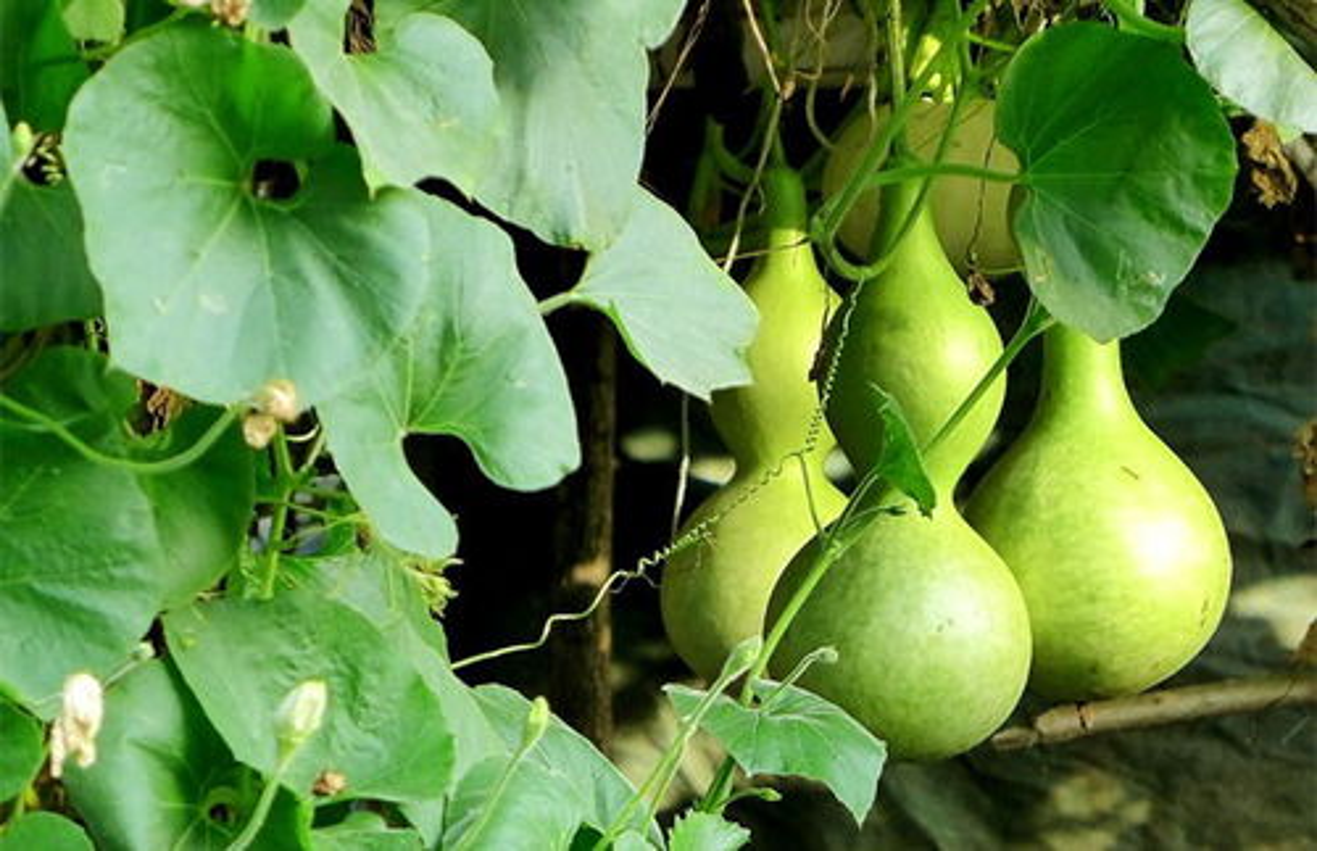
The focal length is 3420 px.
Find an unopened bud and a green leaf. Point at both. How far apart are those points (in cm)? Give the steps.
Unopened bud: at (77, 723), depth ≈ 148.0 cm
Green leaf: at (227, 227), depth ≈ 155.7 cm
Difference across the image ≈ 22.6 cm
Depth difference = 155.7 − 148.0 = 7.7 cm
Straight-line distance = √(difference across the image² + depth difference²) = √(22.6² + 7.7²) = 23.9 cm
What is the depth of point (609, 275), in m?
1.837
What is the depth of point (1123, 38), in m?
2.081
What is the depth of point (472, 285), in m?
1.705
